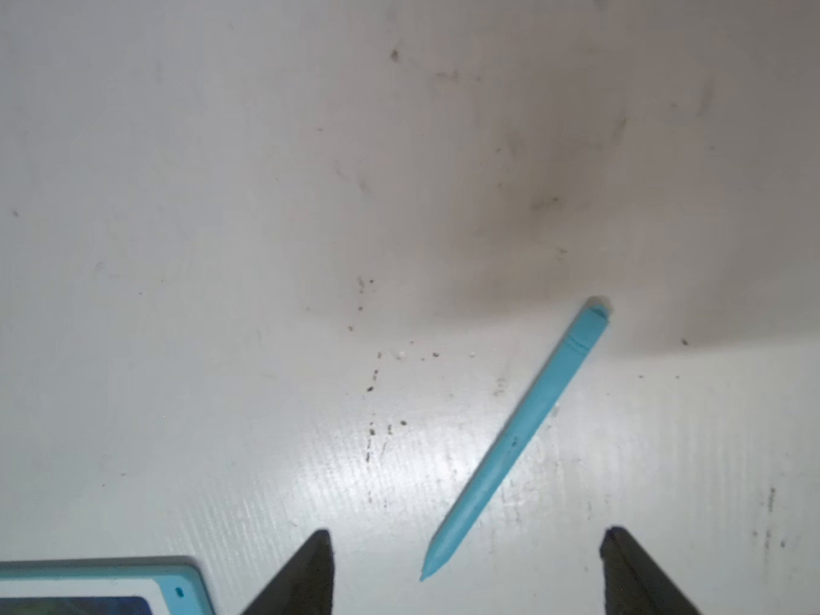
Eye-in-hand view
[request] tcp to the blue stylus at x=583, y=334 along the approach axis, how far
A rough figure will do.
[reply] 2 in
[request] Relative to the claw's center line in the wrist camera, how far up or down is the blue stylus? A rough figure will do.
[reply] up by 1 in
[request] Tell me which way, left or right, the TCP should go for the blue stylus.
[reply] right
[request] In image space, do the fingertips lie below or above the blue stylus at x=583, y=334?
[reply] below
